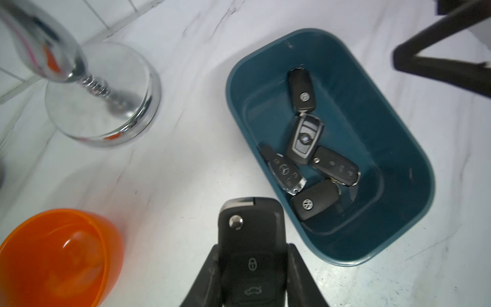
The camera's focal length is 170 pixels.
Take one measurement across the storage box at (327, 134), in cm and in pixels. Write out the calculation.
Real span ≈ 24.6 cm
Edge pixels: (273, 41), (391, 243)
Apparent span = √((391 − 273)² + (243 − 41)²) = 234 px
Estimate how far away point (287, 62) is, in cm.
25.1
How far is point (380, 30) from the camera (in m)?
0.293
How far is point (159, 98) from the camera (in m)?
0.258
